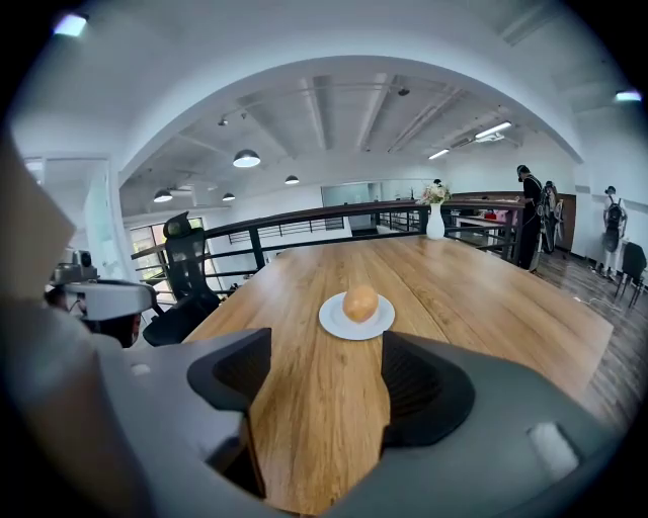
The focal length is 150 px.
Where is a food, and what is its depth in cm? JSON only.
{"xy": [360, 303], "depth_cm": 26.6}
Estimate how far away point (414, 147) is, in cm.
451.2
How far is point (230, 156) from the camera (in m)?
4.15
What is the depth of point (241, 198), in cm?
572.0
